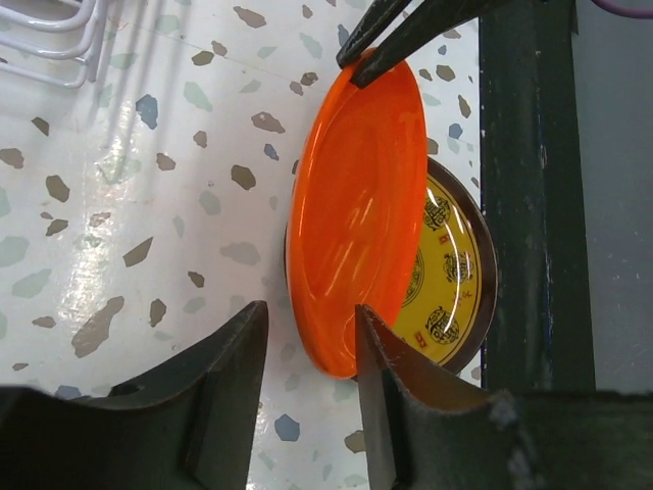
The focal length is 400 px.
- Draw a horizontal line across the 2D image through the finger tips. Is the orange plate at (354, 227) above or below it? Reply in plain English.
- The orange plate at (354, 227) appears above the finger tips in the 2D image.
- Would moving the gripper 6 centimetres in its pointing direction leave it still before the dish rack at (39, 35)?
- Yep
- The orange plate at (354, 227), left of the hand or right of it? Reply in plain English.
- right
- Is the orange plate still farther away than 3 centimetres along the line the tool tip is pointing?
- Yep
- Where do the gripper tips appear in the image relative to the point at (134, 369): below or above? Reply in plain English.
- The gripper tips appear above the point at (134, 369) in the image.
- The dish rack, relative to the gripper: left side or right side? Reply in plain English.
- Left, that's it.
